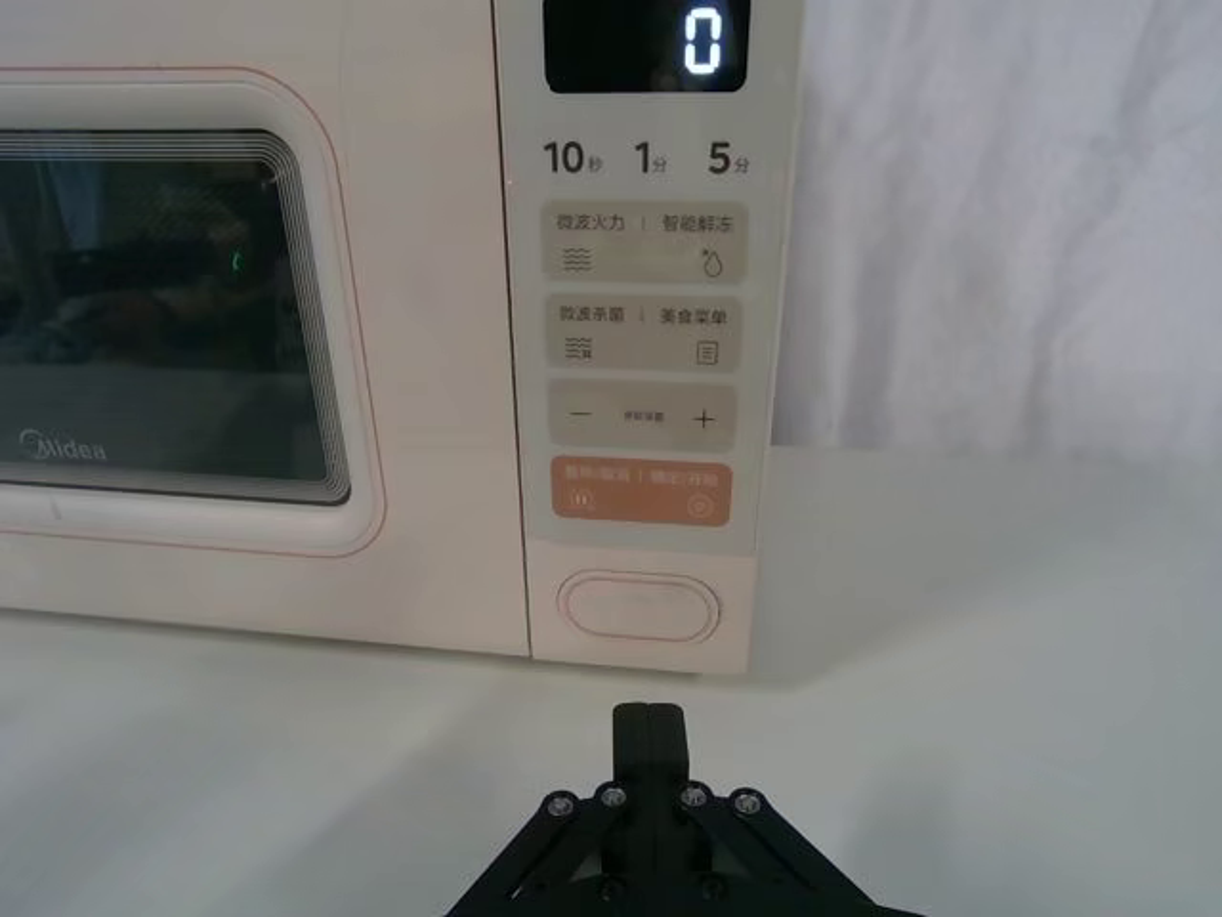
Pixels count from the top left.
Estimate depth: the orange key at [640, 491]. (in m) About 0.244 m
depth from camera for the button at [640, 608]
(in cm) About 26.5 cm
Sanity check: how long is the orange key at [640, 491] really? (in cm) About 5.9 cm
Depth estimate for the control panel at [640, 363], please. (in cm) About 22.6 cm
